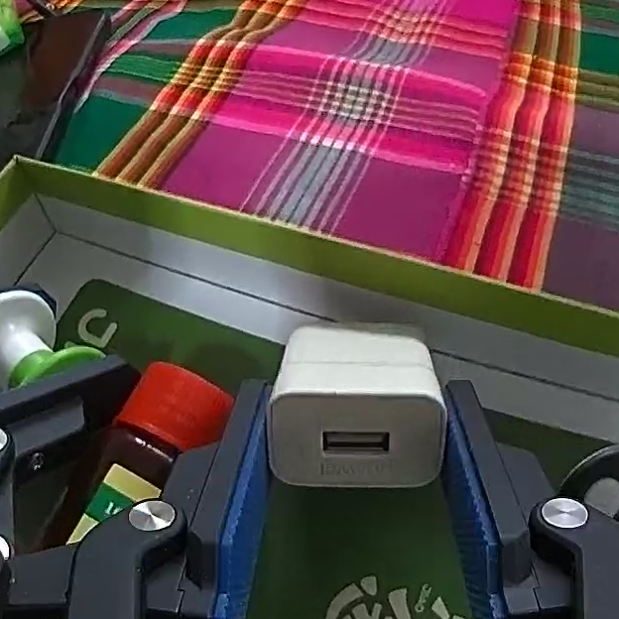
Input: If the red cap at pixel x=175, y=405 stays put and the white USB charger at pixel x=356, y=414 is nudged sideways toward it, is the white USB charger at pixel x=356, y=414 nudged left or right?
Output: left
Input: If this camera image were flipped horizontally once, which side of the red cap at pixel x=175, y=405 would the white USB charger at pixel x=356, y=414 be on: right or left?
Output: left
